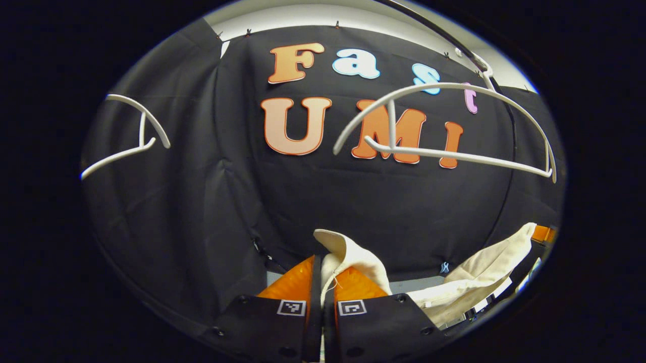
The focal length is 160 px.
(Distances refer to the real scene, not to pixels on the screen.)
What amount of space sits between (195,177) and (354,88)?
2.980ft

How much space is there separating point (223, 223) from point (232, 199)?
16.7 cm

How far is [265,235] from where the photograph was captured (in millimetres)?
1041

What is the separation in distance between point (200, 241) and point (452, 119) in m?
1.586

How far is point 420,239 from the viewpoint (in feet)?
2.923

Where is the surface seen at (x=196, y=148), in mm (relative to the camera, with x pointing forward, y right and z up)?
(591, -628, 191)

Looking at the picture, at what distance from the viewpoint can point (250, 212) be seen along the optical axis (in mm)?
941

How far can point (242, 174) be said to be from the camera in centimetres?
85.4

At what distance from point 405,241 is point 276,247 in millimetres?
914

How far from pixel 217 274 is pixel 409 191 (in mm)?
1204

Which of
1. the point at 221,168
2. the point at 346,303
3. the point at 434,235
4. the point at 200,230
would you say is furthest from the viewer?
the point at 434,235

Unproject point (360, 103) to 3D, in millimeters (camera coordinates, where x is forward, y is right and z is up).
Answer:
(650, 167, 419)

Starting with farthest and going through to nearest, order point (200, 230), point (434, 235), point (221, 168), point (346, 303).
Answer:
point (434, 235), point (221, 168), point (200, 230), point (346, 303)

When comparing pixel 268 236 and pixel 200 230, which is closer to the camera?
pixel 200 230

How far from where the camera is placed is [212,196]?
70.4 centimetres

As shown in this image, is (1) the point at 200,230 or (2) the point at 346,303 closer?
(2) the point at 346,303

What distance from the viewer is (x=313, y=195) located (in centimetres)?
84.1

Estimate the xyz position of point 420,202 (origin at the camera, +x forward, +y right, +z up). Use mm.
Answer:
(800, 553, -125)

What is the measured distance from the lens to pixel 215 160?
717mm

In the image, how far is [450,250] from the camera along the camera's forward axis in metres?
0.948

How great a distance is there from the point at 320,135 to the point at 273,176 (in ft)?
1.160

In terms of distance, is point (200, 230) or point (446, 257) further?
point (446, 257)

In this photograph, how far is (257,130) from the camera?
0.760m
